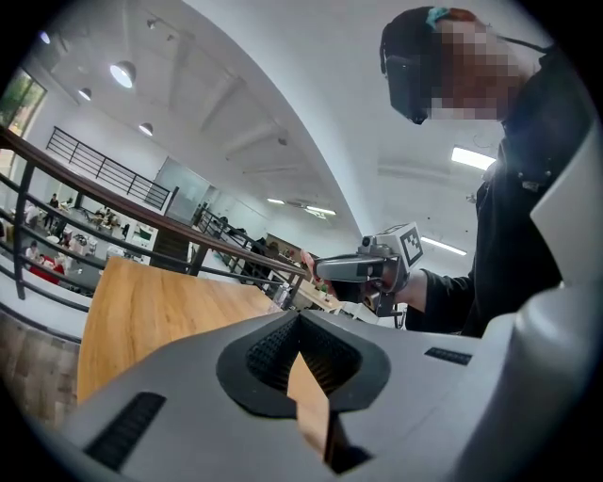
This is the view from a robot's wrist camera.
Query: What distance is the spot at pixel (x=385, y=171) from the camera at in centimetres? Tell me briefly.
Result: Maybe 191.0 centimeters.
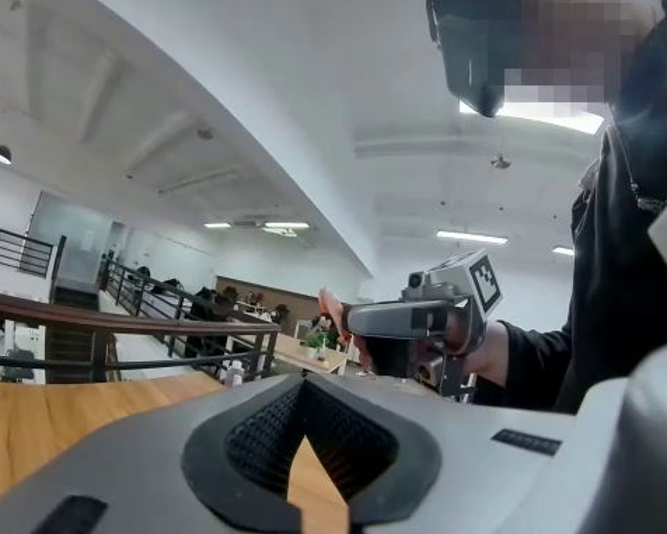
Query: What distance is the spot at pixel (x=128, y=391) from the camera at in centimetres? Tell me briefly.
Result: Maybe 39.6 centimeters.
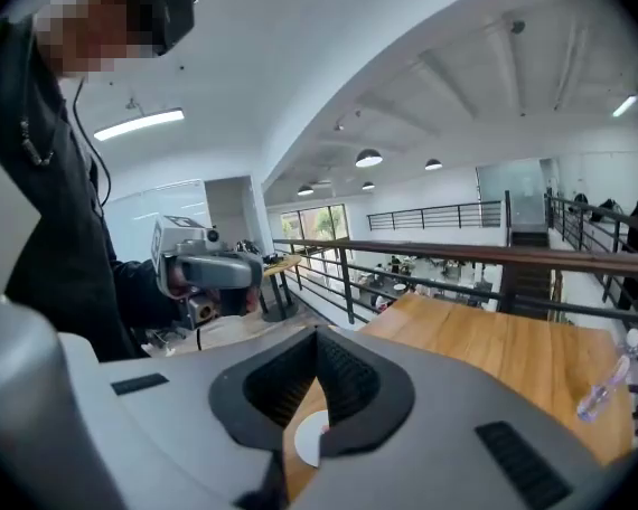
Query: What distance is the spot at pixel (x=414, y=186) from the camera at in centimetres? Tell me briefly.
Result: Maybe 396.9 centimeters.
